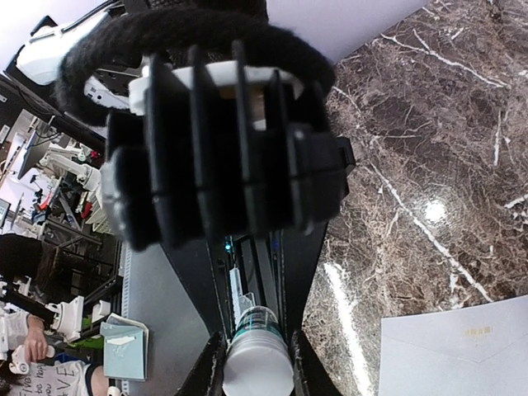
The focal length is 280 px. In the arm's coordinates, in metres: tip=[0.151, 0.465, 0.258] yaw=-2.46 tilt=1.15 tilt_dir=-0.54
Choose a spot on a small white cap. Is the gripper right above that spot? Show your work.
Small white cap: at (257, 367)
Spot straight below the gripper: (257, 342)
Error right in the image ≈ 0.007 m
Error up in the image ≈ -0.009 m
Image right, in the arm's axes = (cos(yaw), sin(yaw)) = (cos(-2.46), sin(-2.46)) = (-0.777, -0.630)
Image up, in the arm's axes = (-sin(yaw), cos(yaw)) = (0.630, -0.777)
Move = error right × image right + error up × image up = 0.007 × (-0.777, -0.630) + (-0.009) × (0.630, -0.777) = (-0.011, 0.003) m
New position = tip + move = (0.151, 0.465) + (-0.011, 0.003) = (0.140, 0.468) m
Length of the move = √((-0.011)² + 0.003²) = 0.011 m
Lined up (within 0.02 m)? 0.011 < 0.02, so yes
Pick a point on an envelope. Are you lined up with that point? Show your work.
Envelope: at (468, 351)
Spot straight below the gripper: (257, 342)
Error right in the image ≈ 0.080 m
Error up in the image ≈ -0.026 m
Image right, in the arm's axes = (cos(yaw), sin(yaw)) = (cos(-2.46), sin(-2.46)) = (-0.777, -0.630)
Image up, in the arm's axes = (-sin(yaw), cos(yaw)) = (0.630, -0.777)
Move = error right × image right + error up × image up = 0.080 × (-0.777, -0.630) + (-0.026) × (0.630, -0.777) = (-0.079, -0.030) m
New position = tip + move = (0.151, 0.465) + (-0.079, -0.030) = (0.072, 0.435) m
Length of the move = √((-0.079)² + (-0.030)²) = 0.085 m
Lined up (within 0.02 m)? 0.085 ≥ 0.02, so no
